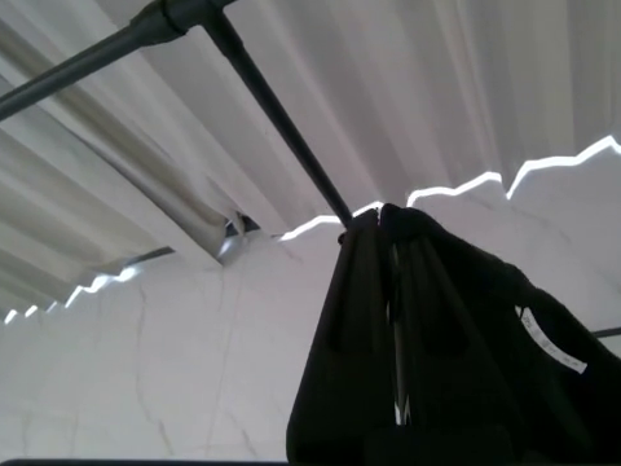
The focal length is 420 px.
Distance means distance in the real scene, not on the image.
- Straight-line distance, the spot at pixel (578, 215) to the spot at pixel (395, 154)?
- 2.0 ft.
- Which one is less deep in the scene, the spot at pixel (578, 215) or the spot at pixel (14, 241)?
- The spot at pixel (578, 215).
- For the log: distance between the spot at pixel (97, 214) and the spot at pixel (14, 241)?
- 1.5 ft.
